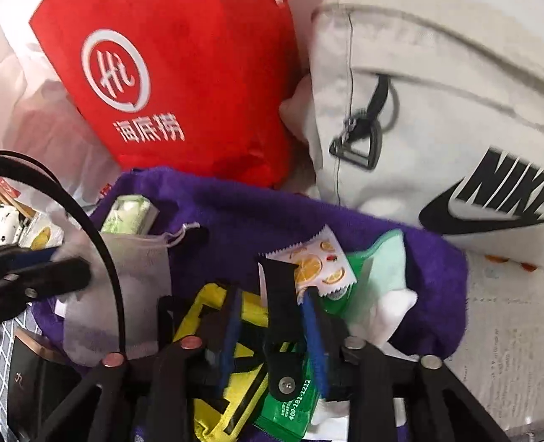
Query: I need to know: is the spot at pixel (450,276) over 20 cm from the camera? Reply YES or NO.
Result: NO
Query: How much distance separates the camera from the spot at pixel (224,39) in cm?
Result: 12.7 cm
Query: Estimate the extra distance from the camera to the spot at pixel (312,248) compared with the spot at pixel (223,414). In cm, please.
Result: 6.8 cm
Query: How far is the spot at pixel (404,88) from where the picture was taken in cm?
Result: 12.7 cm
Query: What's the spatial distance between the spot at pixel (404,88) and the spot at pixel (224,39) in cm?
Result: 11.3 cm
Query: How far does the camera sit from the spot at pixel (323,288) in cm?
Result: 15.9 cm
